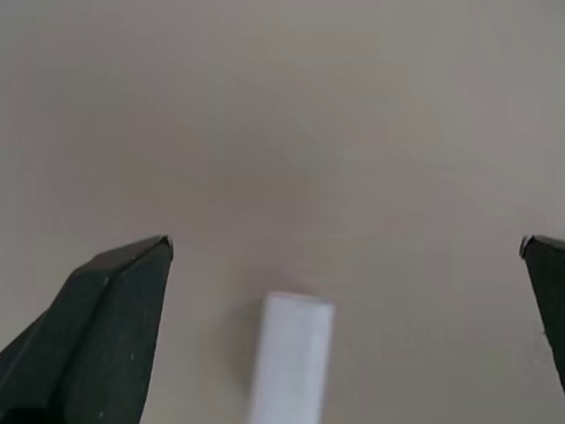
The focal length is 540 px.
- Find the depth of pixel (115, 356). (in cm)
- ~7.2 centimetres
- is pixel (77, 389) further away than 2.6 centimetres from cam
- yep
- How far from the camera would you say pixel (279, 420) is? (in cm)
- ~16.9 centimetres
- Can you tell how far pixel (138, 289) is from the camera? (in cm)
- ~8.3 centimetres
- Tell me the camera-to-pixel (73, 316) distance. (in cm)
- ~6.7 centimetres
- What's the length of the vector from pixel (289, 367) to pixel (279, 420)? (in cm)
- ~1.7 centimetres
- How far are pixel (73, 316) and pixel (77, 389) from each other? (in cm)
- ~0.9 centimetres
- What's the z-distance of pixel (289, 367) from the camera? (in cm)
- ~17.1 centimetres
